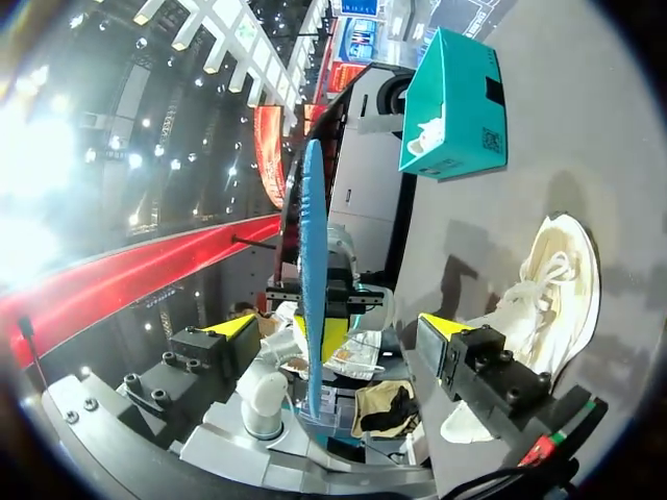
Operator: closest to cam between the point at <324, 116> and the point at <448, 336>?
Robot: Pretty sure it's the point at <448, 336>.
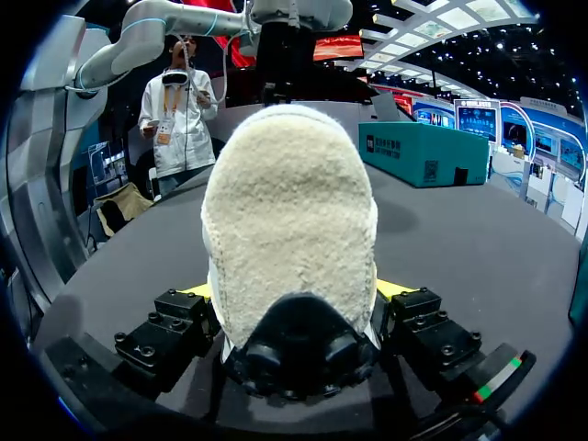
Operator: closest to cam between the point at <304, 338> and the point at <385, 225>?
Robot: Pretty sure it's the point at <304, 338>.
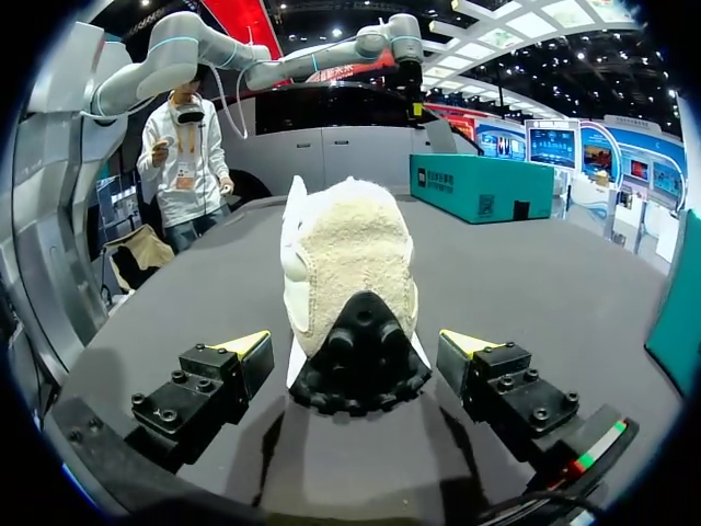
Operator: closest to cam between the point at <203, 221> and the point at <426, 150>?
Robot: Pretty sure it's the point at <203, 221>.
